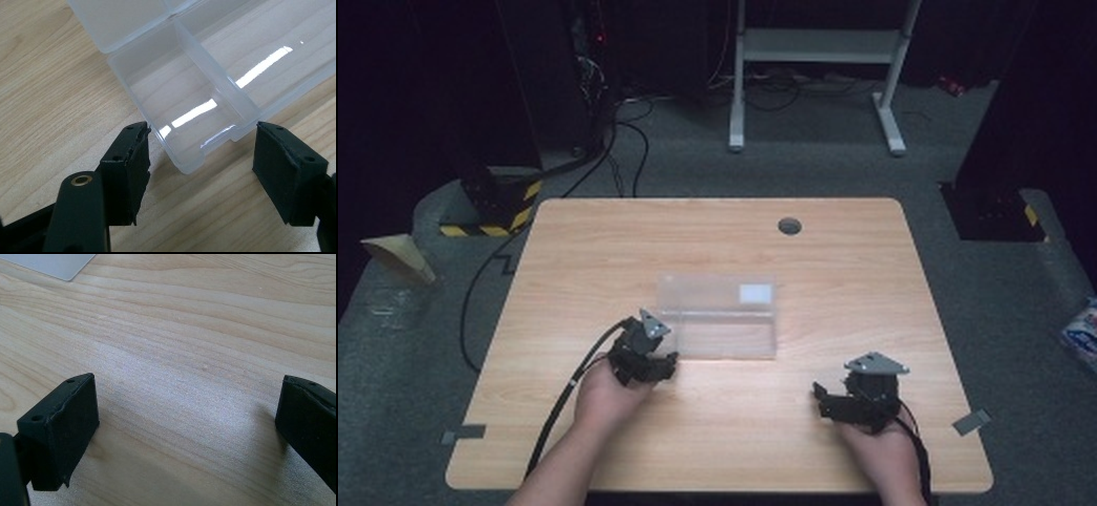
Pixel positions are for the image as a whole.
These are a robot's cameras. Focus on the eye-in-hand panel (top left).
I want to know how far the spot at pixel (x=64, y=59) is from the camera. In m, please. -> 0.15 m
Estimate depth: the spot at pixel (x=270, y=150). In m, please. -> 0.08 m
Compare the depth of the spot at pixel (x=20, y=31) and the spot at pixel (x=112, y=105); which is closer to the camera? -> the spot at pixel (x=112, y=105)
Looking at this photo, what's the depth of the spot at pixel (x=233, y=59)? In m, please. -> 0.13 m
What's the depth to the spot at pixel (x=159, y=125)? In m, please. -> 0.11 m
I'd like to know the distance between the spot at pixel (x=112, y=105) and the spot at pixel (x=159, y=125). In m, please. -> 0.04 m
